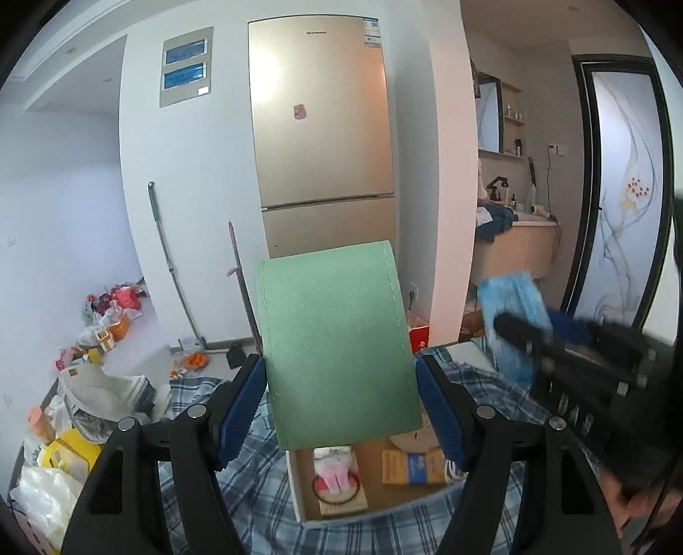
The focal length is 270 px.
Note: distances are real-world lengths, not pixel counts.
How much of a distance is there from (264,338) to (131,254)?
3.571 m

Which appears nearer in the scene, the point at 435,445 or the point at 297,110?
the point at 435,445

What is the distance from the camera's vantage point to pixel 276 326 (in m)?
0.121

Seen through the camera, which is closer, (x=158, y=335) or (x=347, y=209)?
(x=347, y=209)

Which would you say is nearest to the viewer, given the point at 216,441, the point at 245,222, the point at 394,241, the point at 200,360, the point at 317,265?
the point at 216,441

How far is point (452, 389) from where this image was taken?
0.279 feet

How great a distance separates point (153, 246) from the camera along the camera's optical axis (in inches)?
52.72

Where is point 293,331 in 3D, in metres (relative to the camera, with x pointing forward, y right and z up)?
(0.120, -0.022, -0.025)

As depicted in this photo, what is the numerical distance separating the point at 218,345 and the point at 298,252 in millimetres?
1119

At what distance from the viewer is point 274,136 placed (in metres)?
0.846

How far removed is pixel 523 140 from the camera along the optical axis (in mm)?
1509

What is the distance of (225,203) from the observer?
1.357m

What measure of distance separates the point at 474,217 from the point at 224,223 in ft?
4.484

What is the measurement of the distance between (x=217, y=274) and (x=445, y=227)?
1.319 meters

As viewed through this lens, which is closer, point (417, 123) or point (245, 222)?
point (417, 123)

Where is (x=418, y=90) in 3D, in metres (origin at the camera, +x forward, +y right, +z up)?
(1.059, 0.388, 0.956)

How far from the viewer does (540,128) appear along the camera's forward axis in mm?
1369

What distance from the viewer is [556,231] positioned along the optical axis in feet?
4.428

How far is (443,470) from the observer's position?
25.7 cm

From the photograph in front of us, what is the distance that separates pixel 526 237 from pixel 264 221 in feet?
4.778

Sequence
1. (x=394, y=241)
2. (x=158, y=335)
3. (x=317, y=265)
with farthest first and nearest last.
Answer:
1. (x=158, y=335)
2. (x=394, y=241)
3. (x=317, y=265)

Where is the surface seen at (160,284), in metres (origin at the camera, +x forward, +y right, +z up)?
(1.439, -1.179, -0.034)

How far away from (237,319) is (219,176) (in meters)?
0.923
